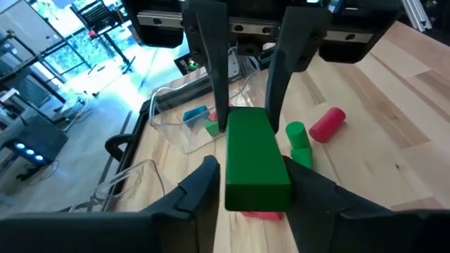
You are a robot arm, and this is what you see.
Query: After a quarter turn clockwise of the image, which of the green block at <258, 182> or the red block at <324, 129> lies closer to the right edge?
Result: The red block
Query: Would nudging the camera rightward bring the red block at <324, 129> closer to the middle of the view?
Result: Yes
